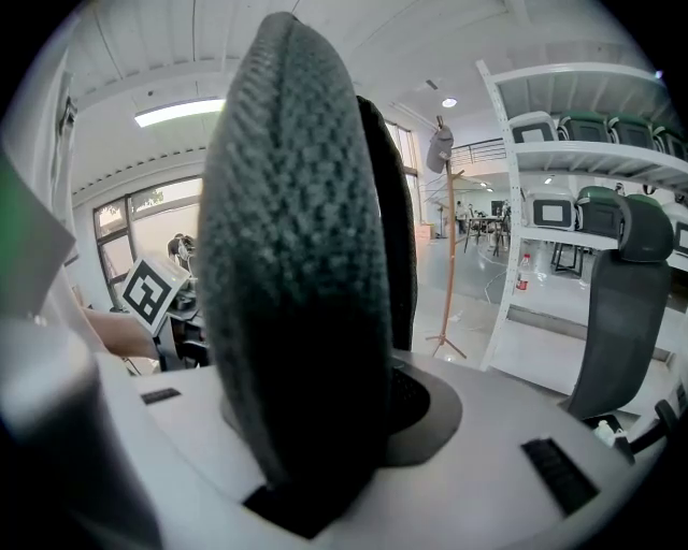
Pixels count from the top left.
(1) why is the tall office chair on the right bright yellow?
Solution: it isn't yellow, the chair on the right is dark grey or black.
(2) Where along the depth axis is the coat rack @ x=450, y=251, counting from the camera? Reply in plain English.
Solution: Roughly 0.90 meters.
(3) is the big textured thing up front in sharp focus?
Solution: no, it's a bit blurry
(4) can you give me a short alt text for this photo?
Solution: fisheye view of a workshop with gripper fingers up close
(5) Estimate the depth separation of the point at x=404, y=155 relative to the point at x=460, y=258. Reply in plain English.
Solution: About 2.60 meters.
